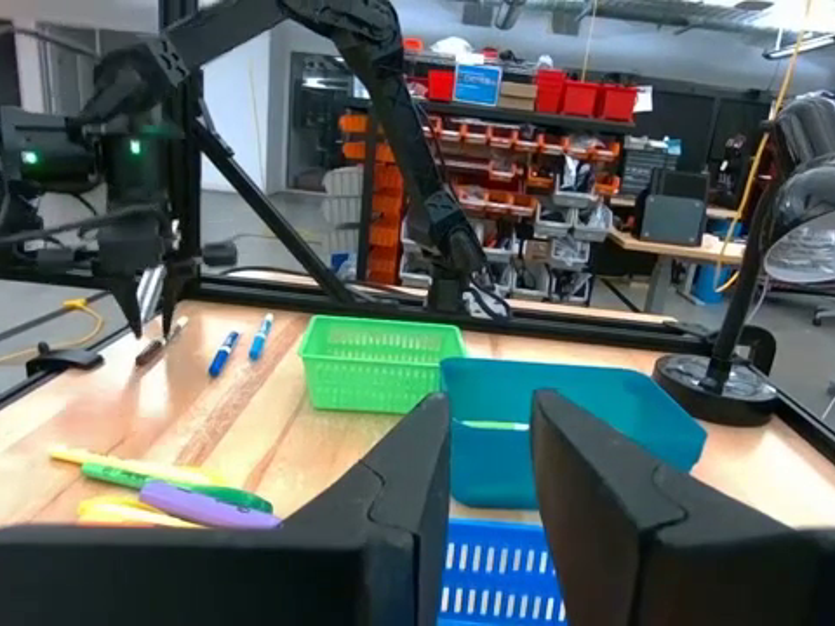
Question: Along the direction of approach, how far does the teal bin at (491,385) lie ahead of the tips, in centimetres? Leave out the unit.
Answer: 34.6

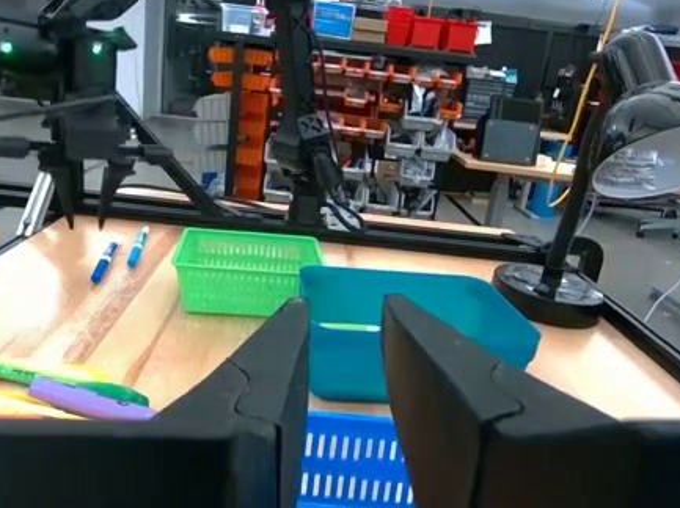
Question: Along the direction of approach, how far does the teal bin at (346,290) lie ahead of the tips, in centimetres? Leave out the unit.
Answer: 34.6

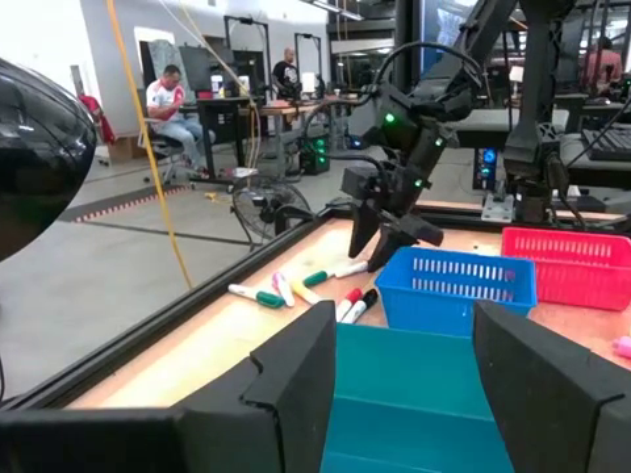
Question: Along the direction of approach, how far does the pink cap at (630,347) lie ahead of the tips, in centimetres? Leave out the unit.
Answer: 23.7

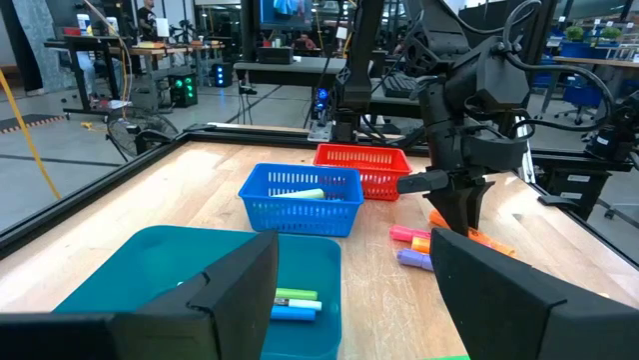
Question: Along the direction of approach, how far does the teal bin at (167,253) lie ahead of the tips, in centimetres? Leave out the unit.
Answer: 16.5

